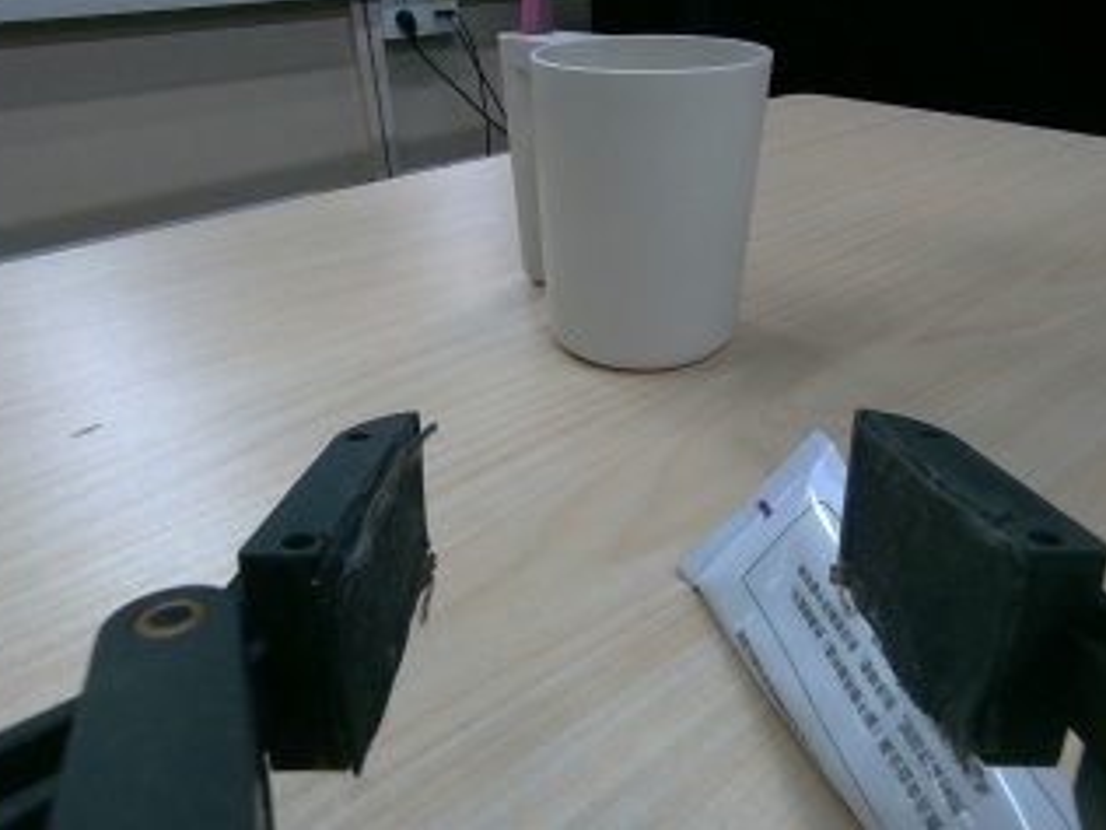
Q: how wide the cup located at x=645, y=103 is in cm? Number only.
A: 6.6
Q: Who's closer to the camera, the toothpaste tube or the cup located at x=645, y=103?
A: toothpaste tube
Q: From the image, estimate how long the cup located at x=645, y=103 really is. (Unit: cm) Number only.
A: 11.5
